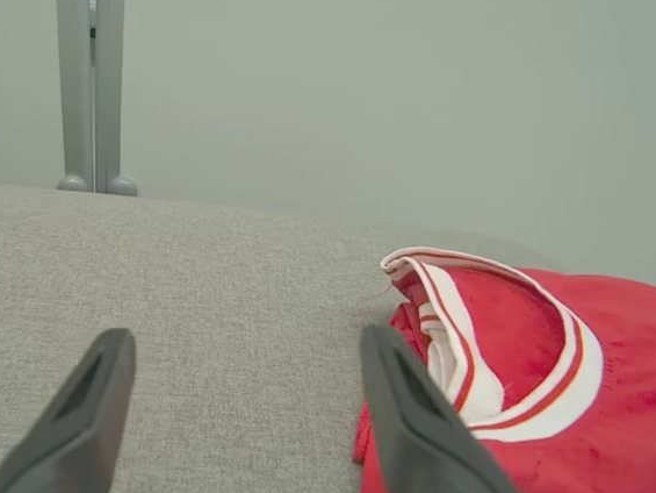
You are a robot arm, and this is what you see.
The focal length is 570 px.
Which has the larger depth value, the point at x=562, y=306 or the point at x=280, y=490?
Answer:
The point at x=562, y=306.
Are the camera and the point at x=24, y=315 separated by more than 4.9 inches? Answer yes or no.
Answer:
Yes.
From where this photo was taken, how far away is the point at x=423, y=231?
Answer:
18.1 inches.
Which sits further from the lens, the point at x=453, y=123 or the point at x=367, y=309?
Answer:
The point at x=453, y=123.
